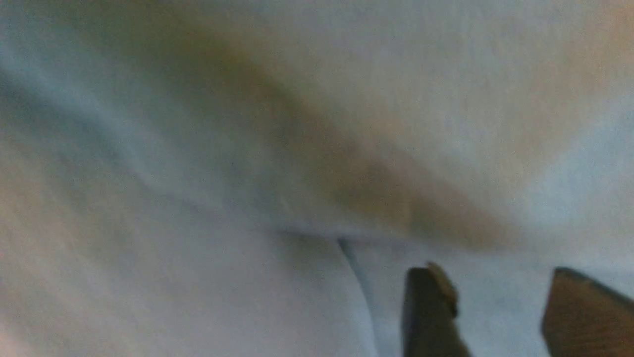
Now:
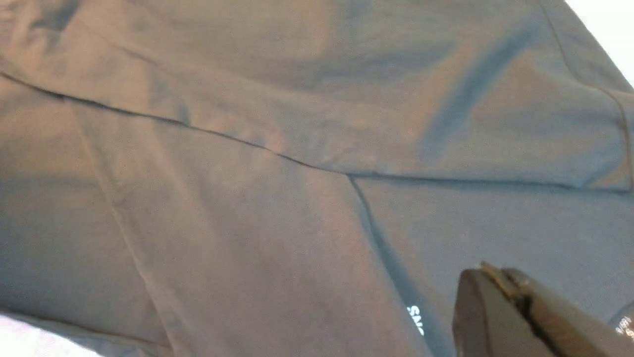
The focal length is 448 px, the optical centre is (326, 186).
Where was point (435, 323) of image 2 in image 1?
out of view
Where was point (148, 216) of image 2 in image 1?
out of view
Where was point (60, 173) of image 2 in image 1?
out of view
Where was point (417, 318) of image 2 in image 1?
out of view
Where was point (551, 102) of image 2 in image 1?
out of view
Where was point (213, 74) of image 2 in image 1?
out of view
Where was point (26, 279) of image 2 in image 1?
out of view
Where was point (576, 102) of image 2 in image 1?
out of view
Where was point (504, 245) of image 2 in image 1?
out of view
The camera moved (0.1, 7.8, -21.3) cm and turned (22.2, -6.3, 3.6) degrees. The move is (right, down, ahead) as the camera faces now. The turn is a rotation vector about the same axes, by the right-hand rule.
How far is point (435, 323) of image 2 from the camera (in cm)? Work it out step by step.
In image 1: out of view, so can't triangulate
Estimated depth ~ 34.0 cm
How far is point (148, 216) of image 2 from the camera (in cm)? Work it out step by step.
In image 1: out of view, so can't triangulate
Estimated depth ~ 35.5 cm
